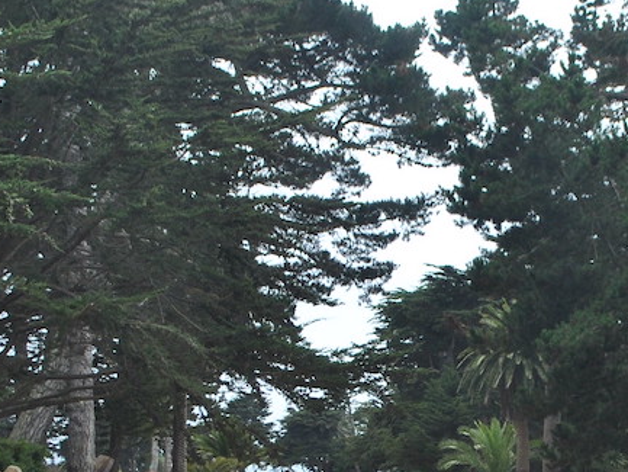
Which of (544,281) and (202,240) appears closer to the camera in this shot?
(202,240)

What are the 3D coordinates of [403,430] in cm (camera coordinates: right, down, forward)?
(465, 1010, 7098)

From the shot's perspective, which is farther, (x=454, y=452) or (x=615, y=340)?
(x=454, y=452)

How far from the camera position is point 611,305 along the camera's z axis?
92.5ft

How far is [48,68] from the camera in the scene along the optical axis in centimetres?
2530

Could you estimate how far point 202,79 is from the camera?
3334cm

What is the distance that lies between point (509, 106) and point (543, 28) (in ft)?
27.9

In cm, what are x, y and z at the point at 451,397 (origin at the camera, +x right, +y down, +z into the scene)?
(714, 837, 7096)

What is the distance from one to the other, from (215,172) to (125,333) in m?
4.65

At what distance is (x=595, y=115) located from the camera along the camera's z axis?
1274 inches

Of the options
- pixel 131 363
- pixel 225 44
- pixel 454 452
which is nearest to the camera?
pixel 131 363

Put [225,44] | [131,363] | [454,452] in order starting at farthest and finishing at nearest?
1. [454,452]
2. [225,44]
3. [131,363]

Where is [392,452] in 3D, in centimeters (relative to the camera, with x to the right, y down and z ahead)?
(404, 1124, 7105)

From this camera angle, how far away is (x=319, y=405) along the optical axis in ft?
97.6

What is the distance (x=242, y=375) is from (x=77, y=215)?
4.68m

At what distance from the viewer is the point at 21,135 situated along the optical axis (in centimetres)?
2622

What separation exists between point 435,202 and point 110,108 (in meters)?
17.9

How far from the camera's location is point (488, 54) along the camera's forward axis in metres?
34.5

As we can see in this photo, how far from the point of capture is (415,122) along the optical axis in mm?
40053

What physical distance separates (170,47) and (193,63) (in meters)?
6.42

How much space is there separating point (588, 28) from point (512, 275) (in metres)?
8.75

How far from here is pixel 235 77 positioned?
37.2 metres
